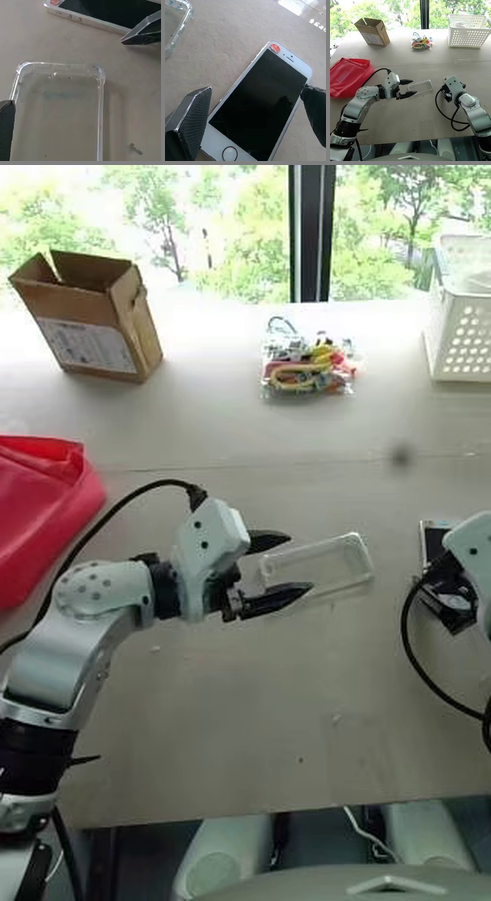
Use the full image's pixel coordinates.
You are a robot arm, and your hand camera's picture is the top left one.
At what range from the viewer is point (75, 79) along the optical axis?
201 millimetres

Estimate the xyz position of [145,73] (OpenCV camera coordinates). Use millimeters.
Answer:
(45, -5, 207)

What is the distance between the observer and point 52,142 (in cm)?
16.4

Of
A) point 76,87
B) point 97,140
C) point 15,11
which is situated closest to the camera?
point 97,140

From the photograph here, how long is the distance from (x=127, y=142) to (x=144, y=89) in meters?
0.045

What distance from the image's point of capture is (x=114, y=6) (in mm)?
262

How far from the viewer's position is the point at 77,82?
0.650 feet

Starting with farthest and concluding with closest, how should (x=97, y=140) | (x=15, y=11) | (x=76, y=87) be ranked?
1. (x=15, y=11)
2. (x=76, y=87)
3. (x=97, y=140)

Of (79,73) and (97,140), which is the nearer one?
(97,140)

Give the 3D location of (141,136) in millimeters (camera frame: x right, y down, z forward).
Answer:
(35, 33, 170)

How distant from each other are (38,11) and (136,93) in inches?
4.77

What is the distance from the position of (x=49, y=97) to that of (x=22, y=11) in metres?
0.105

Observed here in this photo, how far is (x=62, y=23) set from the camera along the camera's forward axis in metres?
0.248

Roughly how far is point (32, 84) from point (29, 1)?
0.350 ft

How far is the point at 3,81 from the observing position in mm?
196

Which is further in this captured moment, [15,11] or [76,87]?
[15,11]

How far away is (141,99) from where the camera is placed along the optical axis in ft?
0.623

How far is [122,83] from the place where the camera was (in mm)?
200

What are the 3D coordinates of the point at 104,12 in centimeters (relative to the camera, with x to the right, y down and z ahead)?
(2.1, -5.9, 25.5)

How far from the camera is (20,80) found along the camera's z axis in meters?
0.198

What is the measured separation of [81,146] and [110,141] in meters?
0.017

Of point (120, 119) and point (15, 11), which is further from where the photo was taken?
point (15, 11)
